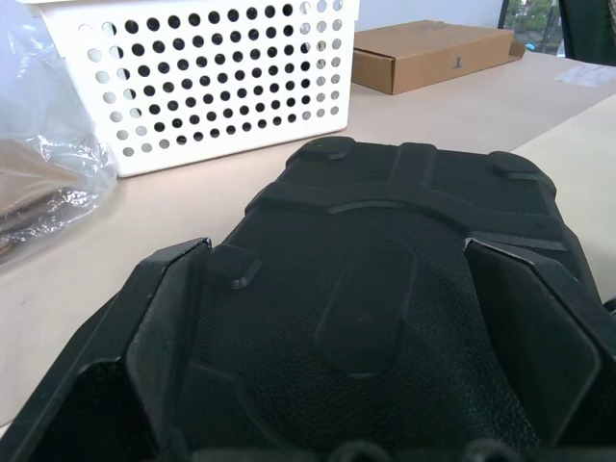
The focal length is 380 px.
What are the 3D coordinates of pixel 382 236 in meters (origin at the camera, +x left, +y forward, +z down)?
(-0.027, 0.134, 0.001)

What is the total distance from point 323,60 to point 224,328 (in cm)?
28.9

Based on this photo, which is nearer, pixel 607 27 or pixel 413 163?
pixel 413 163

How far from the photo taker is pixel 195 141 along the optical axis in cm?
32.1

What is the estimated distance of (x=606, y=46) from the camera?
0.88 metres

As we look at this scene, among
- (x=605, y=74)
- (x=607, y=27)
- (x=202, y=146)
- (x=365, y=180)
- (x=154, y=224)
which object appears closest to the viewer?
(x=365, y=180)

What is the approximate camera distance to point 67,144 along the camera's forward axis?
0.28 meters

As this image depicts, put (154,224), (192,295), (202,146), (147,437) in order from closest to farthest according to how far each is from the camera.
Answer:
(147,437)
(192,295)
(154,224)
(202,146)

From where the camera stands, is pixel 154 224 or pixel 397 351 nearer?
pixel 397 351

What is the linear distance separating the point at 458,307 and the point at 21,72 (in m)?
0.36

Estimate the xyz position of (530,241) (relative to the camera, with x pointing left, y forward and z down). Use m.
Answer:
(-0.074, 0.124, 0.003)

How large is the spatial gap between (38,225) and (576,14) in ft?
3.81

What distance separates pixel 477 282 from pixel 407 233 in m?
0.04

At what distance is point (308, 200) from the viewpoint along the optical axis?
0.514 feet

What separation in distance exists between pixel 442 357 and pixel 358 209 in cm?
7.2

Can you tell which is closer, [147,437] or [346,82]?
[147,437]

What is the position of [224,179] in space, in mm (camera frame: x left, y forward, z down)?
(66, 307, -44)

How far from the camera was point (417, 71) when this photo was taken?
0.46 metres

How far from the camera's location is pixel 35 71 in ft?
0.97

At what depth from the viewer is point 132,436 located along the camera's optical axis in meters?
0.06

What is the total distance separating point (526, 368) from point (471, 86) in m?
0.49

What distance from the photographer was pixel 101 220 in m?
0.27

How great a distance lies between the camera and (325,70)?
0.33m
